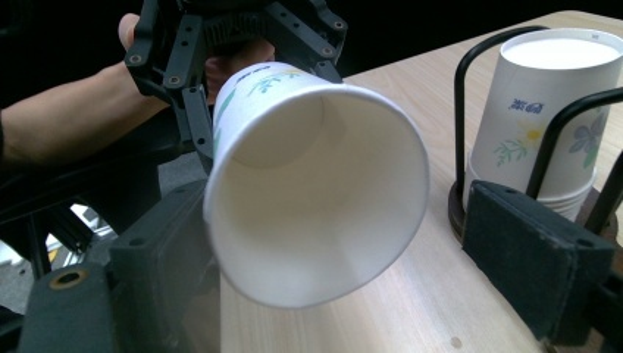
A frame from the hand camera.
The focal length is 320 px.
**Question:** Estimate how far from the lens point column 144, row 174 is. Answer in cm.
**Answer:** 39.4 centimetres.

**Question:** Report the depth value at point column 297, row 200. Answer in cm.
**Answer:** 14.0 centimetres.

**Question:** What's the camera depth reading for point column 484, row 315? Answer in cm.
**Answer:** 20.1 centimetres.

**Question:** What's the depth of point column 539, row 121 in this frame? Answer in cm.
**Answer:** 16.7 centimetres.

